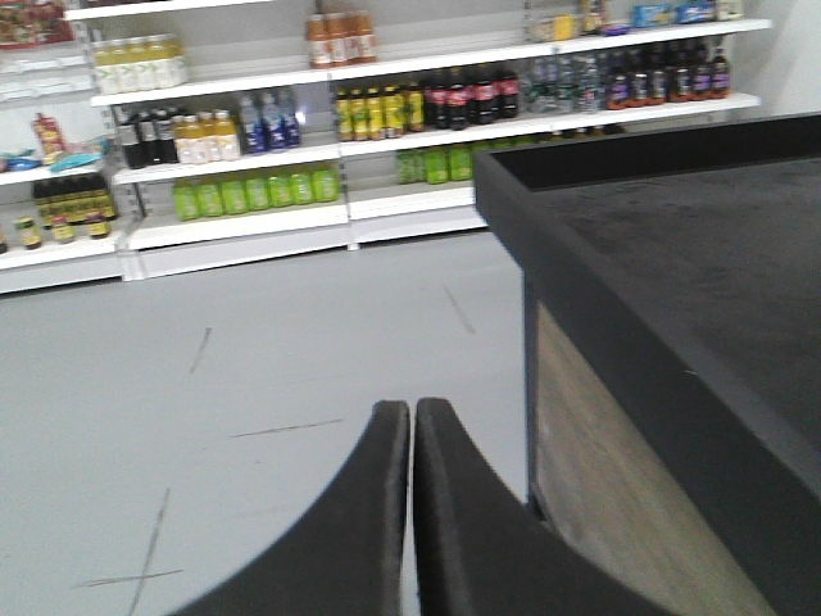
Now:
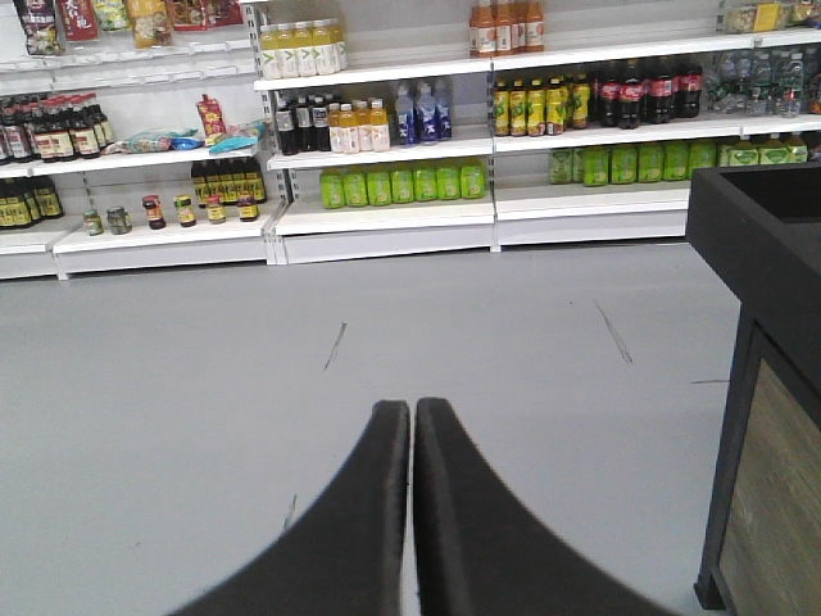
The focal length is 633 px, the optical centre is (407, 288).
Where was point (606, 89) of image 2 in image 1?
[435, 95]
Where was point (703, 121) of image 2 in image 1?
[522, 120]
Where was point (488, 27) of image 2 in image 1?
[322, 40]
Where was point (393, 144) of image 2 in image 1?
[243, 153]
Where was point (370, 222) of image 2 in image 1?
[227, 230]
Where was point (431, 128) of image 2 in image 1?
[279, 136]
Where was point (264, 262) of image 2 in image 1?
[120, 278]
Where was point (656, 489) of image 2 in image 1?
[493, 433]
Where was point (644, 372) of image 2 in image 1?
[484, 340]
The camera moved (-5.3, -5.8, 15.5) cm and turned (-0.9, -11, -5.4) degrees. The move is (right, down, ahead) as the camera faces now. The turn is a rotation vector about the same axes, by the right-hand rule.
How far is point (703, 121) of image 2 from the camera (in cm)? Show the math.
Match in image 1: (522, 120)
Lens distortion: small
Without the rotation = (522, 120) rotated by (0.9, 11, 5.4) degrees = (672, 117)
Parallax in x = 672 - 703 = -31 px
Pixels from centre = 672 - 407 = 265 px
Depth = (focal length * move right - pixels from centre * move ahead) / parallax = (633 * (-5.3) - 265 * 15.5) / (-31) = (-3354.9 - 4107.5) / (-31) = -7462.4 / (-31) = 240.7 cm
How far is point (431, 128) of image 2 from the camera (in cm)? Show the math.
Match in image 1: (279, 136)
Lens distortion: small
Without the rotation = (279, 136) rotated by (0.9, 11, 5.4) degrees = (417, 123)
Parallax in x = 417 - 431 = -14 px
Pixels from centre = 417 - 407 = 10 px
Depth = (focal length * move right - pixels from centre * move ahead) / parallax = (633 * (-5.3) - 10 * 15.5) / (-14) = (-3354.9 - 155) / (-14) = -3509.9 / (-14) = 250.7 cm
